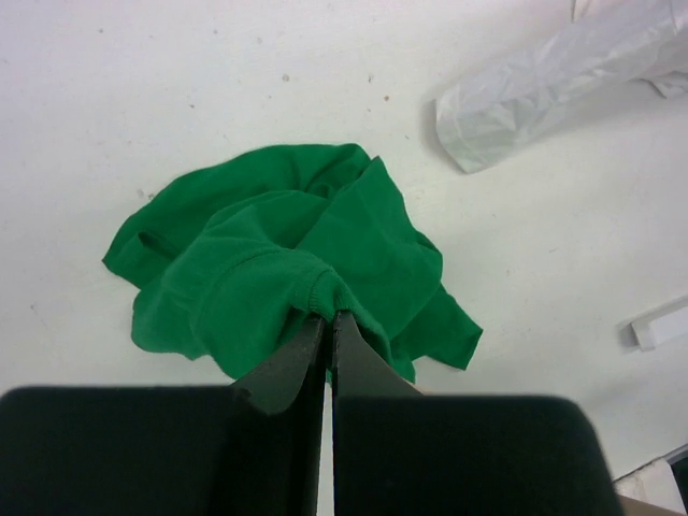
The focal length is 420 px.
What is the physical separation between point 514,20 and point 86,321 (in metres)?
0.563

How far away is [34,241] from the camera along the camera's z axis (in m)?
0.381

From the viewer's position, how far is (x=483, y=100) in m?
0.393

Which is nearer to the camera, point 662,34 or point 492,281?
point 662,34

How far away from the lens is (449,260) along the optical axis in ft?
1.497

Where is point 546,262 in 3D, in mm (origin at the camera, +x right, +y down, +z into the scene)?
(225, 2, 478)

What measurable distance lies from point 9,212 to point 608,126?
0.650m

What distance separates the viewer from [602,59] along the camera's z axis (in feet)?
1.023

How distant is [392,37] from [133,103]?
27.9 centimetres

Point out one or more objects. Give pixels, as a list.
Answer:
- cloth (269,247)

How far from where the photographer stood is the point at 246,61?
1.400 ft

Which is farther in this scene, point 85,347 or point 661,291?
point 661,291

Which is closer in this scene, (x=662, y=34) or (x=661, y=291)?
(x=662, y=34)

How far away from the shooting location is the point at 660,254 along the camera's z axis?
1.666ft

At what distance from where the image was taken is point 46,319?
38.0 cm

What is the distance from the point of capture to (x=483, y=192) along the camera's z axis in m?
0.468

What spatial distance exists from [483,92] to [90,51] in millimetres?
379

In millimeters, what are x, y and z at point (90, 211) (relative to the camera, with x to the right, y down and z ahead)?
(-245, -47, 391)
